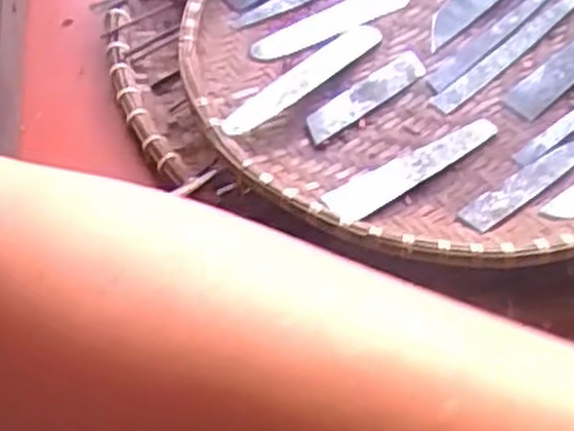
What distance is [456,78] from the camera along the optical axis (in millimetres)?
509

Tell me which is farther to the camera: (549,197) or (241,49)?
(241,49)

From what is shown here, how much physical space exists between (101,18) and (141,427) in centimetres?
46.2

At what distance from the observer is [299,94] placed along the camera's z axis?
1.595 feet

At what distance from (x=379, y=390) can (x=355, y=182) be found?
0.312 metres

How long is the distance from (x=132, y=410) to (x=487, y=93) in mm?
379

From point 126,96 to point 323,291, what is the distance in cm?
39.5

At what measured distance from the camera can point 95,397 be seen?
0.181m

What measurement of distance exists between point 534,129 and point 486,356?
360mm

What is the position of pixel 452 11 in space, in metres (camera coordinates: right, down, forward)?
(0.111, -0.136, 0.529)

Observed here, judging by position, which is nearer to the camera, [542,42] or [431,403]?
[431,403]

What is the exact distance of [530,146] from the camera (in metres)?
0.473

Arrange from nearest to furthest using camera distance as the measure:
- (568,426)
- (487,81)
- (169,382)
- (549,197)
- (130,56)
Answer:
(568,426)
(169,382)
(549,197)
(487,81)
(130,56)

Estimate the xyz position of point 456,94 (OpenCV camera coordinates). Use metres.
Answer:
(0.108, -0.076, 0.501)

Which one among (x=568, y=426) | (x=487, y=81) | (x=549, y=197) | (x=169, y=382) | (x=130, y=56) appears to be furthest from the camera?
(x=130, y=56)

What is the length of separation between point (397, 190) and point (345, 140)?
48mm

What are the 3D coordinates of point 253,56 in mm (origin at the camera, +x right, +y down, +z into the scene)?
(-21, -103, 518)

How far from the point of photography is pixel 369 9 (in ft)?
1.757

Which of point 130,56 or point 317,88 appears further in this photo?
point 130,56

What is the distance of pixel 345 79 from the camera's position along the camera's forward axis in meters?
0.503

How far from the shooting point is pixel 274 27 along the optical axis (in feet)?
1.791

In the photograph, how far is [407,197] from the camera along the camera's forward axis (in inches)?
17.69

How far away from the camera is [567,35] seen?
52.8 centimetres
